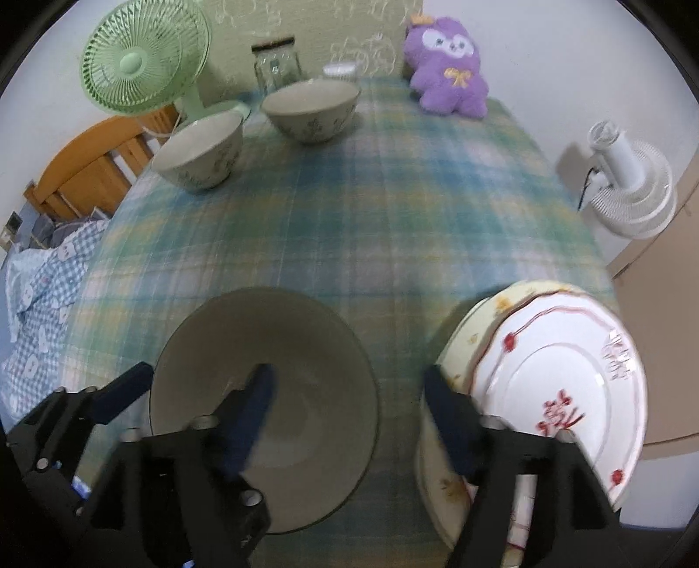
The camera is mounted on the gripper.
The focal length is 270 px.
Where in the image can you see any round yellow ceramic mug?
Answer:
No round yellow ceramic mug in view
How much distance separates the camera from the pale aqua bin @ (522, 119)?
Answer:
Can't see any pale aqua bin
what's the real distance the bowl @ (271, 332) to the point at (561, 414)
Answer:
0.206m
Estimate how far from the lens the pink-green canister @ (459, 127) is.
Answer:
Not in view
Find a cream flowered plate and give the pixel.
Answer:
(468, 345)
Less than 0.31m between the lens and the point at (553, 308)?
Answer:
Yes
